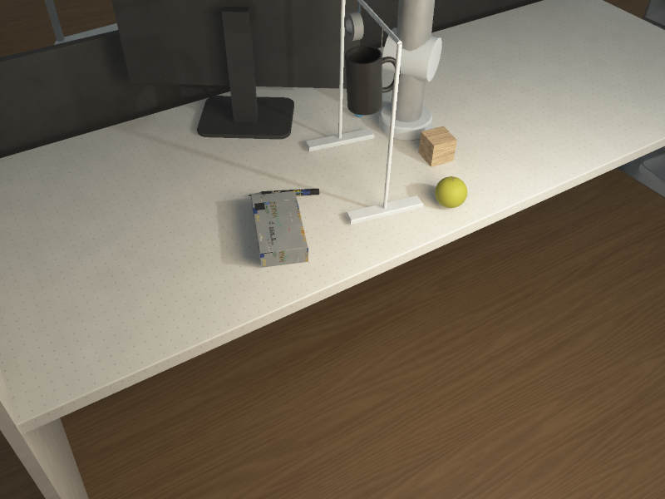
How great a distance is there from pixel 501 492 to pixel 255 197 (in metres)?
1.030

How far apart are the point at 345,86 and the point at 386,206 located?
0.348 metres

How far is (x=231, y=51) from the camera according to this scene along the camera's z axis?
1.426m

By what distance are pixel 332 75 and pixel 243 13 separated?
0.791ft

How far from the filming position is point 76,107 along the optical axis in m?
1.565

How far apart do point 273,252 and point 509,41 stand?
109.4 cm

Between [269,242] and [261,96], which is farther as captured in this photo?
[261,96]

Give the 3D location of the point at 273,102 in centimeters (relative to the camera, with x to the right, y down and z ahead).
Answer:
(-14.5, -36.2, 161.5)

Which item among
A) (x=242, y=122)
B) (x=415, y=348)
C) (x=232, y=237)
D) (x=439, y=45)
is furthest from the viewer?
(x=415, y=348)

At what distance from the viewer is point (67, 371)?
1.055 meters

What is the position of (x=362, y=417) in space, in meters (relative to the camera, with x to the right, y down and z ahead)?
(0.086, 0.477, 1.864)

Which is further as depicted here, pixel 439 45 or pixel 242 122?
pixel 242 122

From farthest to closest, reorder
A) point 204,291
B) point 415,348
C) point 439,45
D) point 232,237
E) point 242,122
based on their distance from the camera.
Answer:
point 415,348 > point 242,122 > point 439,45 > point 232,237 > point 204,291

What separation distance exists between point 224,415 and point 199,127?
0.826 meters

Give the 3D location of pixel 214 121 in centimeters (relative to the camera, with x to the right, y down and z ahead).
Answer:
(-28.0, -30.5, 155.5)

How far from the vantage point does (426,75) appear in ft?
4.601

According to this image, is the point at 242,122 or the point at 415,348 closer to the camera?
the point at 242,122

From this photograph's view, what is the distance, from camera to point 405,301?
2177 millimetres

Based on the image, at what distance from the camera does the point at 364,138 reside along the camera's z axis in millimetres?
1516

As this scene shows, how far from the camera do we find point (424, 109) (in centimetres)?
155.6

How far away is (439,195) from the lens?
1.326 m

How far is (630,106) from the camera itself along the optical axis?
164.0cm

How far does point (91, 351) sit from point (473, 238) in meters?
1.618
